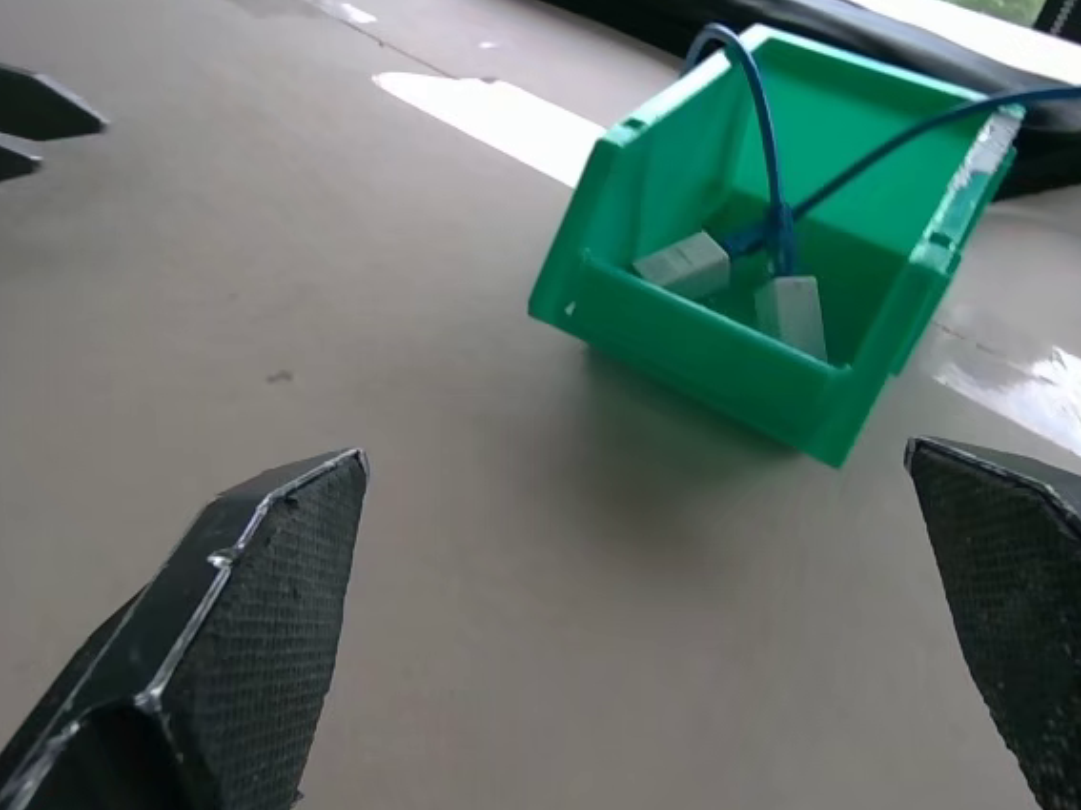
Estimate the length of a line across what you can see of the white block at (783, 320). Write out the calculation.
True span ≈ 2.4 cm
Endpoints: (759, 323), (819, 316)
Span in the image = √((819 - 759)² + (323 - 316)²) = 60 px
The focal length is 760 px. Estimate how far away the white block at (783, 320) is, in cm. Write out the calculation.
Depth = focal length · true span / span in the image = 760 · 2.4 / 60 = 30.4 cm
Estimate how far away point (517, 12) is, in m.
0.55
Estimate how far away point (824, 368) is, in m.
0.24
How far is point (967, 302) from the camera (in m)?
0.35
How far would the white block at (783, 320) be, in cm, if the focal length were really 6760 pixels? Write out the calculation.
Depth = focal length · true span / span in the image = 6760 · 2.4 / 60 = 270.4 cm
